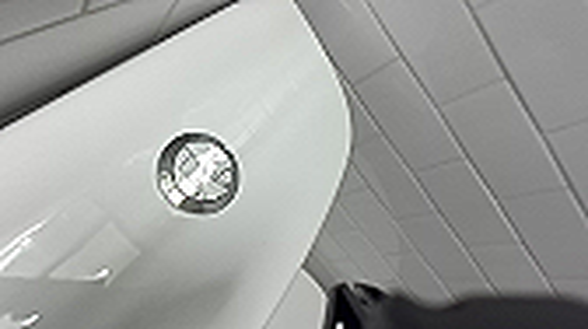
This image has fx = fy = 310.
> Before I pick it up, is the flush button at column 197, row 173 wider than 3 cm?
Yes
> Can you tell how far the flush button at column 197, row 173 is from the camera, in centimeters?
21 cm
